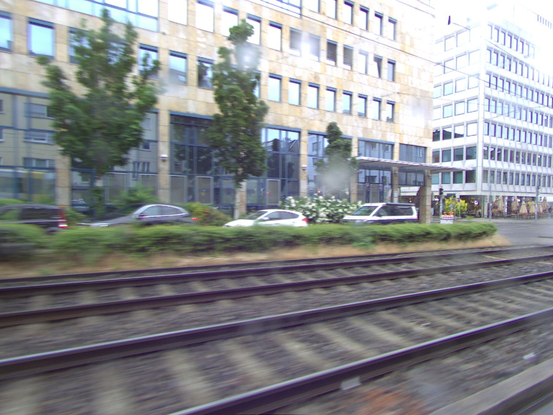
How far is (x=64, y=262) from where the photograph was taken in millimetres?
6845

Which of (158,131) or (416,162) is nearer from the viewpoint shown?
(158,131)

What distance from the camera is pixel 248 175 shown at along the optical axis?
73.2 feet

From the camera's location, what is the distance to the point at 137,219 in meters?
8.06

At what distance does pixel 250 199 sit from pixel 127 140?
9562mm

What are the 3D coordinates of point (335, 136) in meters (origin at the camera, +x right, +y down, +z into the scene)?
(3.57, -4.11, 20.70)

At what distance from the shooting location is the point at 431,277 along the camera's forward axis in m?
7.80

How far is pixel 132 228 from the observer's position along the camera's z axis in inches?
317

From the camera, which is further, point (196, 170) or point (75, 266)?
point (196, 170)

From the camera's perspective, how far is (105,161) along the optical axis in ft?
47.9

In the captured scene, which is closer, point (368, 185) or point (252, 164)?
point (252, 164)

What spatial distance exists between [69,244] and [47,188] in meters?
14.1

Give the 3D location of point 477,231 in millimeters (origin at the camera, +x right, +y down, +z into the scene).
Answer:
(9061, 1033, 15554)

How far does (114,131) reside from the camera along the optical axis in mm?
14692

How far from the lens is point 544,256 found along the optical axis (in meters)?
12.1

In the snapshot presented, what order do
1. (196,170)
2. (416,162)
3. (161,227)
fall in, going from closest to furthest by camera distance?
(161,227), (196,170), (416,162)

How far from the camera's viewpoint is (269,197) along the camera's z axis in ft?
76.4

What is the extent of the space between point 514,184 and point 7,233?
6579 cm

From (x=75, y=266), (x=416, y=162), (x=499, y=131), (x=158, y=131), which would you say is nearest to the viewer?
(x=75, y=266)

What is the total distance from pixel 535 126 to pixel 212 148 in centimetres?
6122

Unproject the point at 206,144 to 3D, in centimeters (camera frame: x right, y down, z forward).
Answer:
(-430, -371, 2078)

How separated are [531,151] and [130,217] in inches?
2703

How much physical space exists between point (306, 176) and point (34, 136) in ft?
53.8
